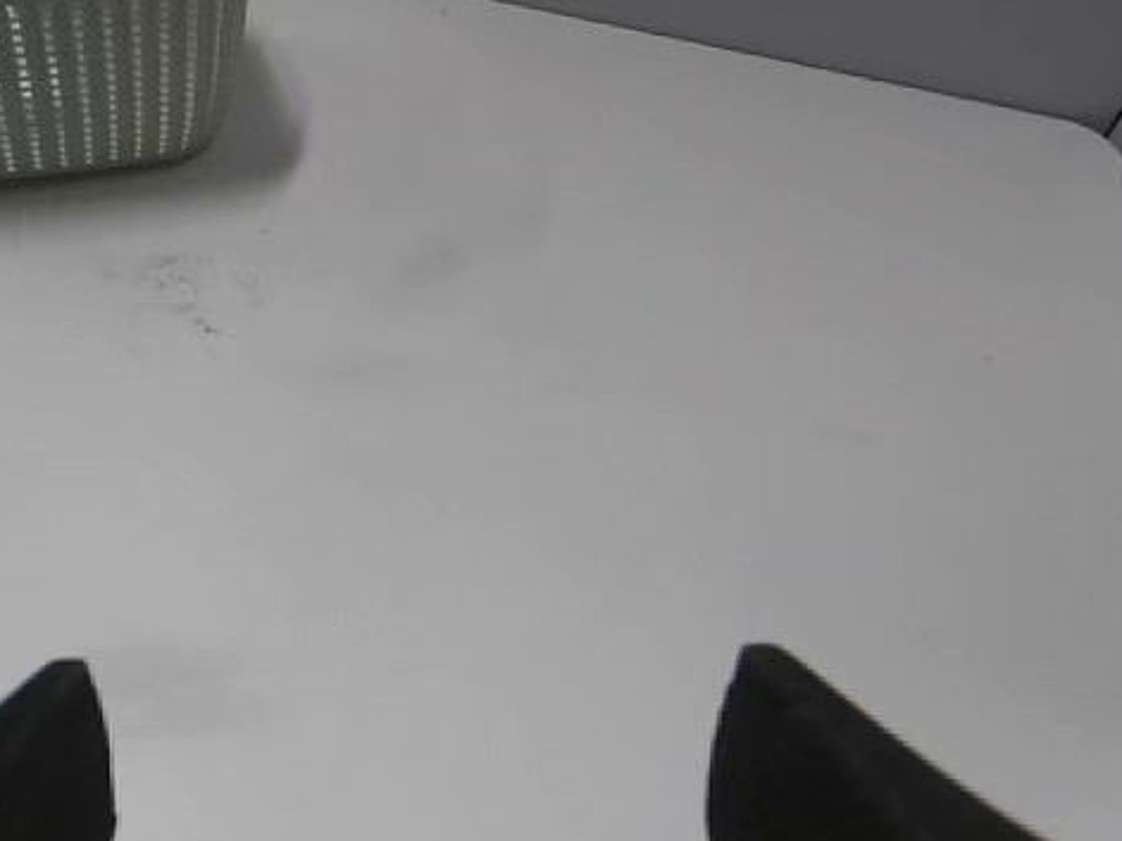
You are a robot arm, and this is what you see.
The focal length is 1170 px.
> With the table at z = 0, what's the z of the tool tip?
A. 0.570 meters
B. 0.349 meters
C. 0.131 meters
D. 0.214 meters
D
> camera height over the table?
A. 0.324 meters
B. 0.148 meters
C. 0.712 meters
A
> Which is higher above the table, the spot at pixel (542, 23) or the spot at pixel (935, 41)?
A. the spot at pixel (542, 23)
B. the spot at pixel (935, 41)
B
